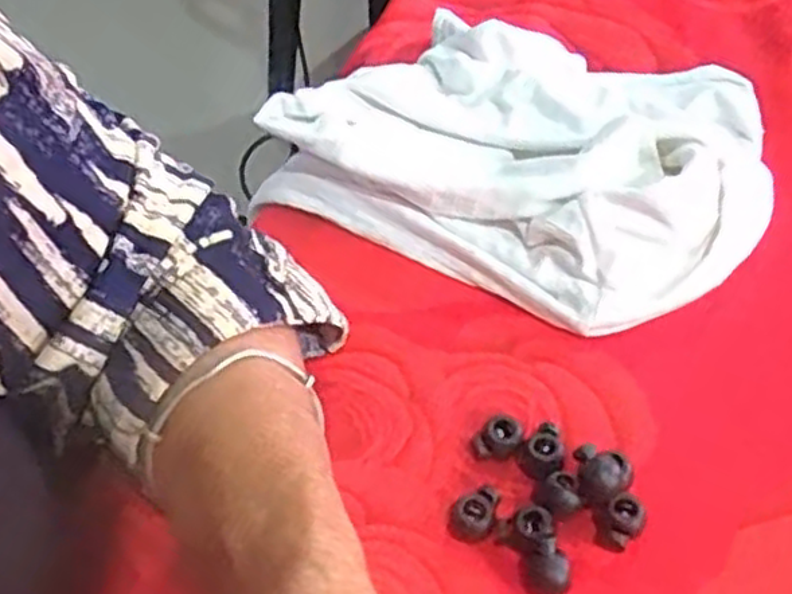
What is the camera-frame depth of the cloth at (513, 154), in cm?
42.9
